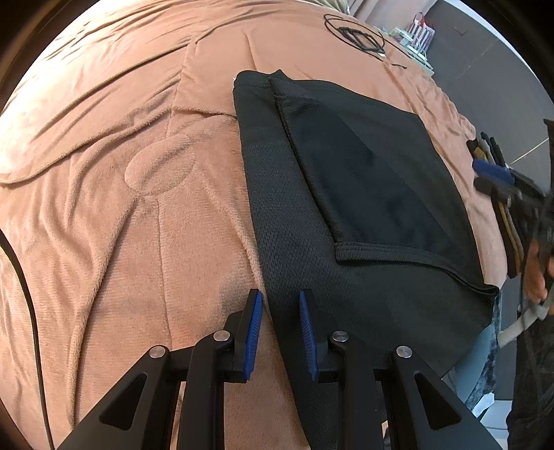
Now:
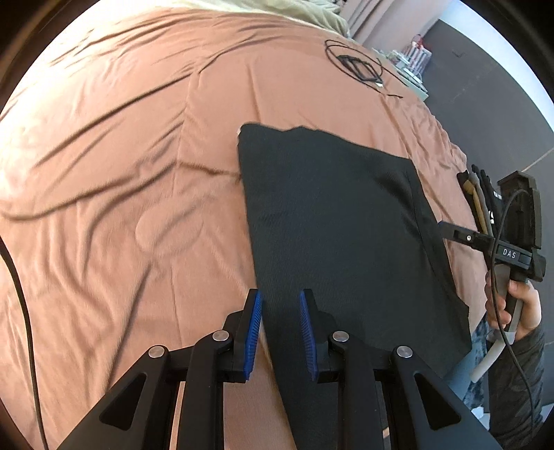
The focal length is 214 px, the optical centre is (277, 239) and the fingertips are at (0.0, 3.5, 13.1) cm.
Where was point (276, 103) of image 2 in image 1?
[274, 64]
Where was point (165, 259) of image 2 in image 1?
[153, 195]
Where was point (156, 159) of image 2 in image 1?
[151, 109]
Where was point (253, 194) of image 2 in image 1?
[249, 129]
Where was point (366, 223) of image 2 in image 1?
[374, 166]
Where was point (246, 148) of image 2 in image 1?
[241, 92]
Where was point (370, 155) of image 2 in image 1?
[374, 105]
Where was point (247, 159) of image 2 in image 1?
[242, 101]
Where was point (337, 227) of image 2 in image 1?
[342, 166]
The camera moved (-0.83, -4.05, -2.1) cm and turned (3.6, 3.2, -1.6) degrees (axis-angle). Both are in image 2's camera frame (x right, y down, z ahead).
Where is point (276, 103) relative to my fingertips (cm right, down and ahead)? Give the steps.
Same point in image 1: (274, 64)
Lens distortion: too large to triangulate
Depth by eye: about 23.7 cm
Right of the camera: about -0.2 cm
Down from the camera: about -17.7 cm
Offset = (right, down, depth) - fingertips = (-0.2, -17.7, 23.7) - (0.0, 3.5, 13.1) = (-0.2, -21.2, 10.6) cm
If I closed now, would that point be between the fingertips? no
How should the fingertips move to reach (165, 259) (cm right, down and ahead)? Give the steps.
Same point in image 1: (153, 195)
Lens distortion: too large to triangulate
Depth by eye: about 14.8 cm
Right of the camera: about -8.6 cm
Down from the camera: about 1.5 cm
Offset = (right, down, depth) - fingertips = (-8.6, 1.5, 14.8) - (0.0, 3.5, 13.1) = (-8.6, -2.0, 1.7) cm
If I closed now, would that point be between the fingertips? no
